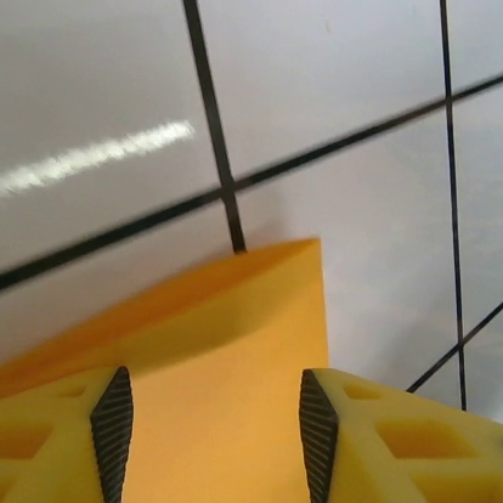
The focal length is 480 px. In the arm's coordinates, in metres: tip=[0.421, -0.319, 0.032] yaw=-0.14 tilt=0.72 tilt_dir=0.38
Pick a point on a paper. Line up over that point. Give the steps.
Paper: pixel (236, 309)
Going straight down, the gripper lands at: (174, 362)
Offset right in the image ≈ 0.016 m
Offset up in the image ≈ 0.009 m
Image right, in the arm's axes = (cos(yaw), sin(yaw)) = (cos(-0.14), sin(-0.14)) = (0.990, -0.140)
Image up, in the arm's axes = (-sin(yaw), cos(yaw)) = (0.140, 0.990)
Move = offset right · image right + offset up · image up = 0.016 · (0.990, -0.140) + 0.009 · (0.140, 0.990) = (0.017, 0.007) m
Target = tip + move = (0.421, -0.319) + (0.017, 0.007) = (0.438, -0.312) m
Length of the move = √(0.017² + 0.007²) = 0.018 m
Lined up before the move (within 0.02 m)? 0.018 < 0.02, so yes
